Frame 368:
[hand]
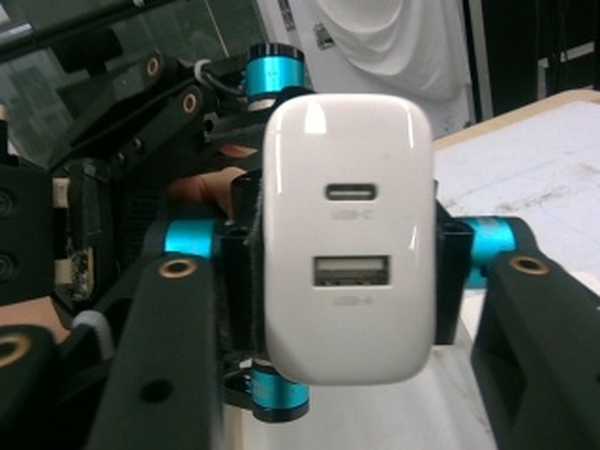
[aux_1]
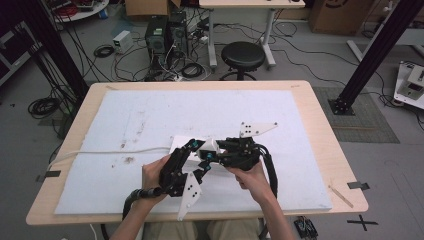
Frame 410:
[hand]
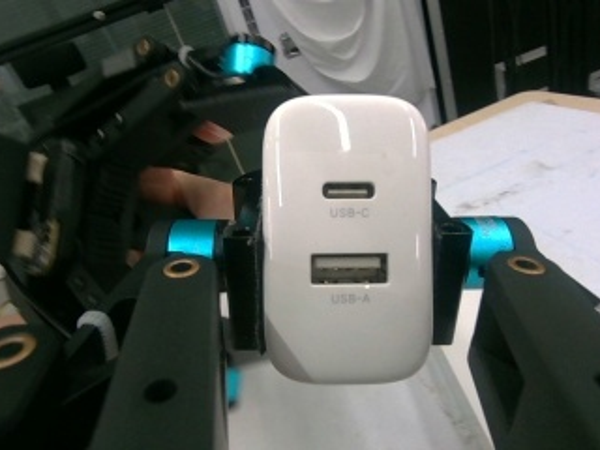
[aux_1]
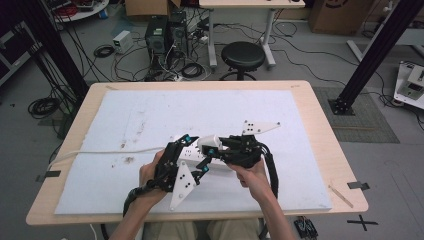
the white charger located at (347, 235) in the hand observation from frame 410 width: 3.5cm
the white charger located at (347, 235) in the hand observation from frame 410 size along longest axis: 6.1cm
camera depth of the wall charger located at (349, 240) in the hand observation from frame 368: 7.9cm
